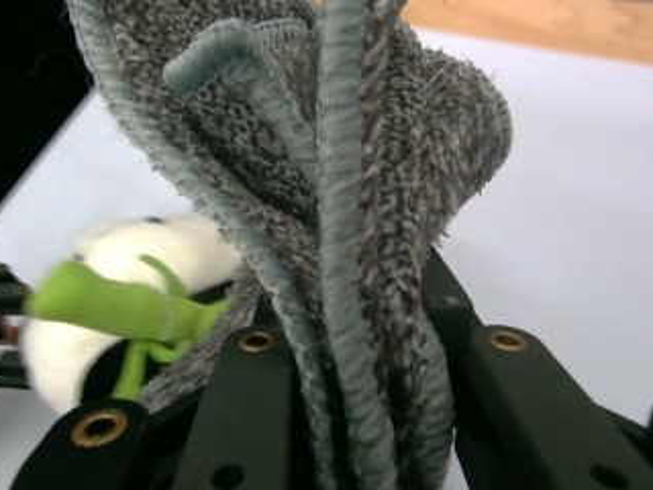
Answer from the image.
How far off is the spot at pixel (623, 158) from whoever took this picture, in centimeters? approximately 23.5 cm
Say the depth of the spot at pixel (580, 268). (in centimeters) approximately 22.2 cm
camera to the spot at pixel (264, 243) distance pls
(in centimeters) approximately 7.6 cm
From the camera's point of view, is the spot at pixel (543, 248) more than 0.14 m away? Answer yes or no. yes
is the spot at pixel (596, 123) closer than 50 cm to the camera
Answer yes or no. yes
